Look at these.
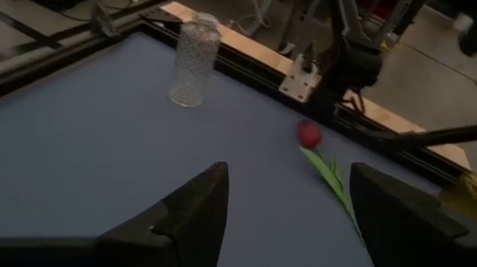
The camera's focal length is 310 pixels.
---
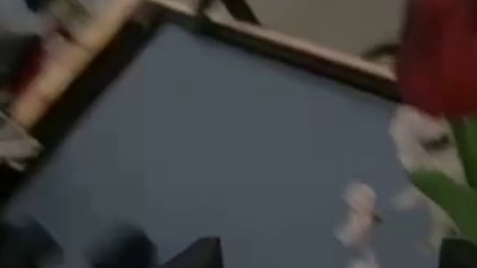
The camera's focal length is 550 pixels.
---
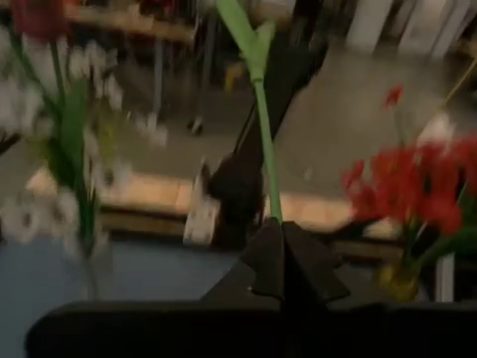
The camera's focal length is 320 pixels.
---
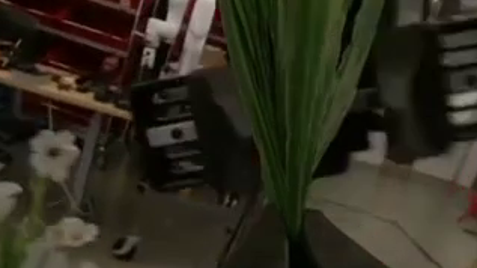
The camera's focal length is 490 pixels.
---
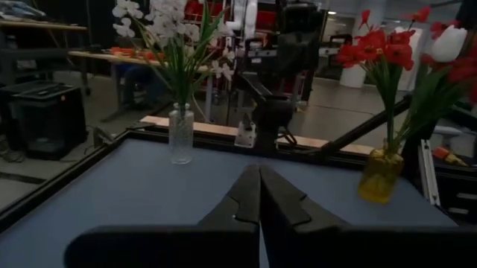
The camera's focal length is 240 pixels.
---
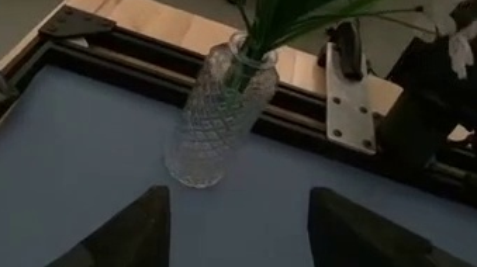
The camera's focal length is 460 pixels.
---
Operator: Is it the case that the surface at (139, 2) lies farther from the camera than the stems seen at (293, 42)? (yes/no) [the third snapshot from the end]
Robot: Yes
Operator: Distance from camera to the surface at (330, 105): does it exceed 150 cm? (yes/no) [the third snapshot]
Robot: Yes
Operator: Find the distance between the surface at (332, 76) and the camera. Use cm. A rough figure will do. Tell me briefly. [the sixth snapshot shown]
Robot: 53 cm, roughly.
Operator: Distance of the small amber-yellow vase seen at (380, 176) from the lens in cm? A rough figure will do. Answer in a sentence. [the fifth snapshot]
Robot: The small amber-yellow vase seen at (380, 176) sits about 48 cm away.
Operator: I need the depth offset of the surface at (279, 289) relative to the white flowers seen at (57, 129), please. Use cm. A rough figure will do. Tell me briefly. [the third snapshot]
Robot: About -23 cm.
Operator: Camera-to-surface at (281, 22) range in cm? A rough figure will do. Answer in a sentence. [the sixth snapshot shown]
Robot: The camera is 24 cm from the surface at (281, 22).
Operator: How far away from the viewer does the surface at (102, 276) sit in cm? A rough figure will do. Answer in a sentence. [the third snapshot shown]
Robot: Its depth is about 50 cm.
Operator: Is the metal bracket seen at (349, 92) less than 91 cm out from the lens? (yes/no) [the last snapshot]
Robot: Yes
